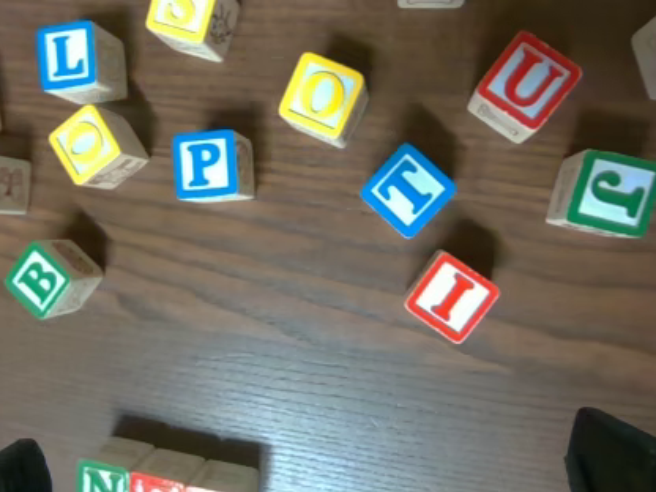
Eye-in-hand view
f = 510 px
Operator: Compared with the spot now at the image centre, does the light-wood cube located at (193, 24) slip out of the picture earlier or later when the camera turns right?
Robot: earlier
Operator: Turning the picture 90 degrees anticlockwise into portrait, which half would hold the light-wood cube located at (193, 24), the top or bottom?
Robot: bottom
